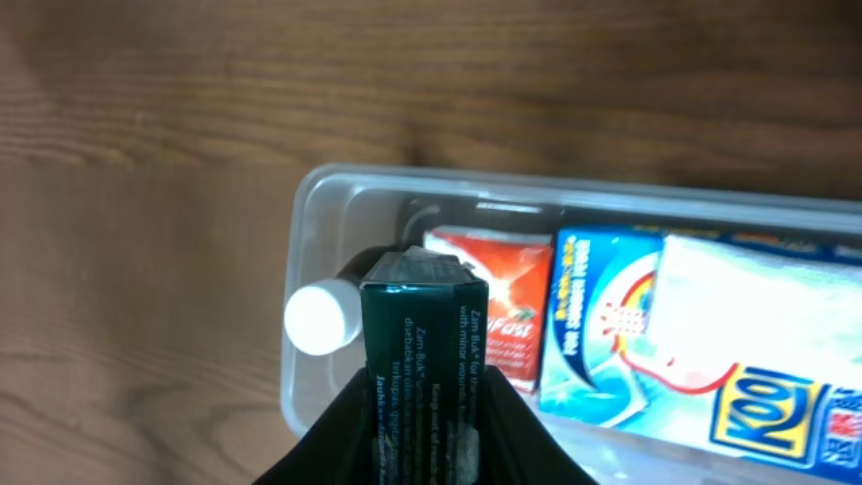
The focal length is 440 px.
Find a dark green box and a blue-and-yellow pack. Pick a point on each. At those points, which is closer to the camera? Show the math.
Dark green box: pixel (420, 342), depth: about 7.4 cm
Blue-and-yellow pack: pixel (761, 396), depth: about 20.4 cm
Depths: 7.4 < 20.4
Closer: dark green box
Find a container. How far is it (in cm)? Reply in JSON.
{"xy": [403, 182], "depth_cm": 20.9}
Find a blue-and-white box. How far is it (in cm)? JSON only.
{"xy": [601, 324], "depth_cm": 22.4}
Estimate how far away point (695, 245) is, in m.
0.190
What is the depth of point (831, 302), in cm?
17.2
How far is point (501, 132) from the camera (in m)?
0.269
